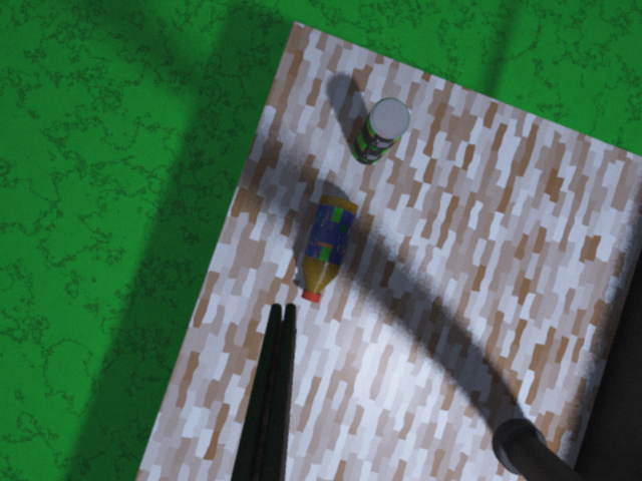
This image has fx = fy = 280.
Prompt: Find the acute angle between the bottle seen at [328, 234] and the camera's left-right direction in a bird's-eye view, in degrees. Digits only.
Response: 73

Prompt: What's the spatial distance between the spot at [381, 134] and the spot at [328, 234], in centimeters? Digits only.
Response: 15.7

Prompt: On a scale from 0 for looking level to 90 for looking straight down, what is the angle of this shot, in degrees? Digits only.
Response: 86

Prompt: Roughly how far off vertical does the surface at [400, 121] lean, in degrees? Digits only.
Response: 89

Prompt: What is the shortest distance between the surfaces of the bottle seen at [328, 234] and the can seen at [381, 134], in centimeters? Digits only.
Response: 7.8

